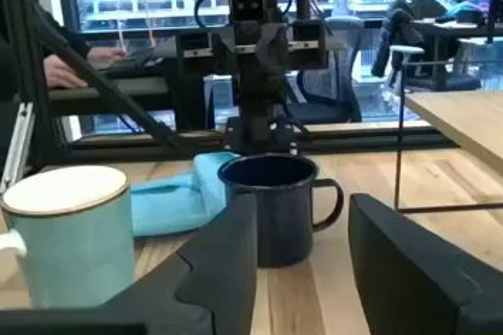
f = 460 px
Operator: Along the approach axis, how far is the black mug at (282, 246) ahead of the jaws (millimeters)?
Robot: 289 millimeters
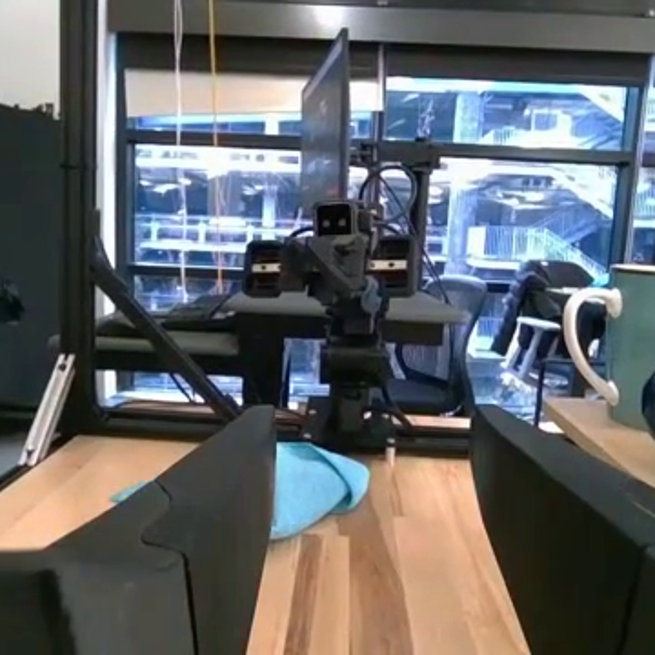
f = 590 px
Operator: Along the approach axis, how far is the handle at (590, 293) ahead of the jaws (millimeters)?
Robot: 334 millimeters
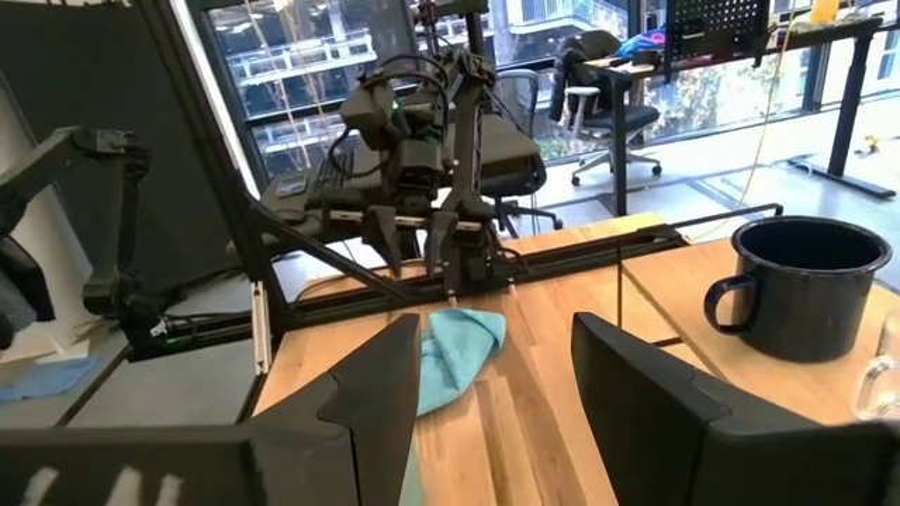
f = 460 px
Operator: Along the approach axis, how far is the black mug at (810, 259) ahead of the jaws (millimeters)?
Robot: 274 millimeters
